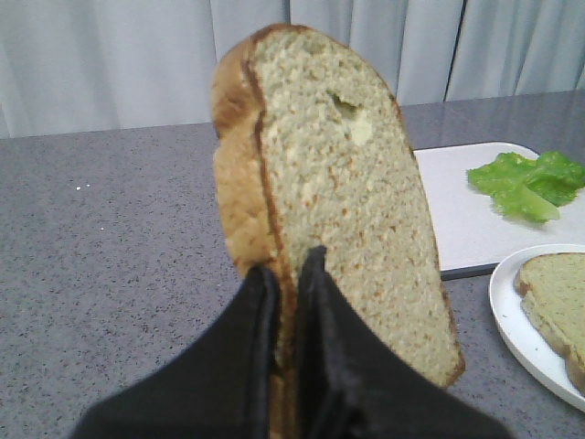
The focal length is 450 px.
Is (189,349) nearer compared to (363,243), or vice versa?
(189,349)

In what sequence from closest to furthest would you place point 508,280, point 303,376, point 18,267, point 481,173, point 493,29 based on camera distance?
point 303,376
point 508,280
point 18,267
point 481,173
point 493,29

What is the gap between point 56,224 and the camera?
1.587 feet

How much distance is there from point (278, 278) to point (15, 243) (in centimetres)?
43.8

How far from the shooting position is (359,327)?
90 millimetres

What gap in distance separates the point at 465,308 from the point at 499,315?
2.7 cm

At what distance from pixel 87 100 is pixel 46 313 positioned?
0.400 meters

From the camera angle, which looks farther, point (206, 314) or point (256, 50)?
point (206, 314)

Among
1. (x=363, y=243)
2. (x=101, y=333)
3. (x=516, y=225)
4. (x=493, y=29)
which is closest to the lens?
(x=363, y=243)

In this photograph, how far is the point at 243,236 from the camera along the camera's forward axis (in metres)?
0.122

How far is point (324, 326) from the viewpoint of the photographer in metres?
0.089

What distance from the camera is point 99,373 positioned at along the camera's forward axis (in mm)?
324

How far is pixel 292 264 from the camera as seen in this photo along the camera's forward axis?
0.120 metres

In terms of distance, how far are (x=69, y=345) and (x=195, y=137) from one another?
39.1cm

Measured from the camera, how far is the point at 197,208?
0.508 metres

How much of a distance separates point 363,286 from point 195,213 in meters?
0.378

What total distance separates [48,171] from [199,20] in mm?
292

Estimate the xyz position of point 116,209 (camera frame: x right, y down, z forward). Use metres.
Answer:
(-0.199, 0.012, 0.508)

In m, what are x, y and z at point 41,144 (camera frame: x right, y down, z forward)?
(-0.367, -0.080, 0.660)

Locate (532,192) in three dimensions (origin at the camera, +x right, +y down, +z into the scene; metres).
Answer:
(0.256, -0.007, 0.483)

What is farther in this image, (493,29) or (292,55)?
(493,29)

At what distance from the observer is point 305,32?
14.5 cm

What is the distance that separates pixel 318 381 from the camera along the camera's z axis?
0.270 ft
